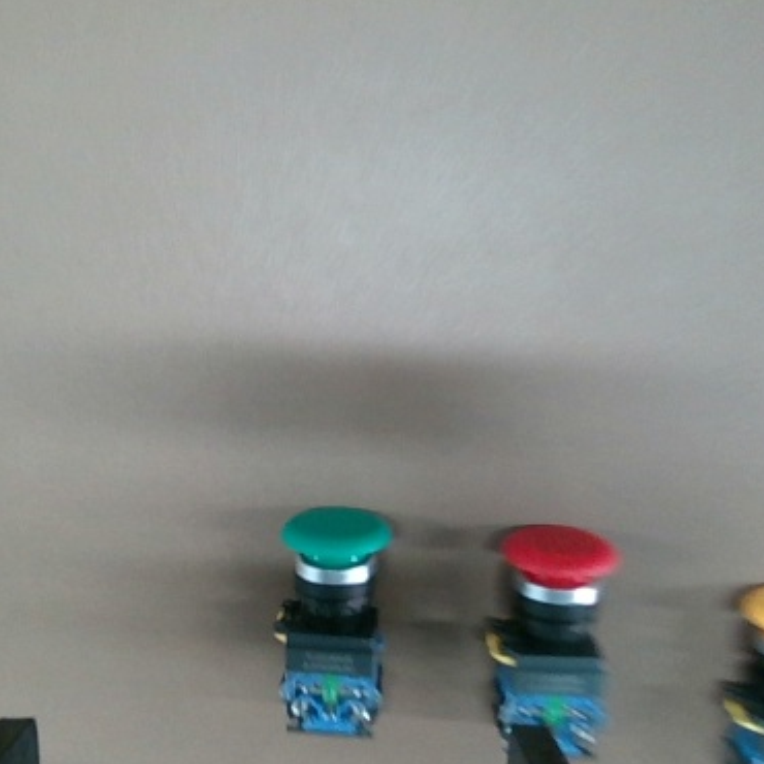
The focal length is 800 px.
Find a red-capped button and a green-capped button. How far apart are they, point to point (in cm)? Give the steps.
Red-capped button: at (550, 554), depth ≈ 27.5 cm
Green-capped button: at (335, 537), depth ≈ 27.7 cm
Difference across the image ≈ 7.4 cm
Depth difference = 27.7 − 27.5 = 0.2 cm
Distance = √(difference across the image² + depth difference²) = √(7.4² + 0.2²) = 7.4 cm
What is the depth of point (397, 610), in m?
0.308
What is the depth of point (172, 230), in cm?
28.6
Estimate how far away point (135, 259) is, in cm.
28.9
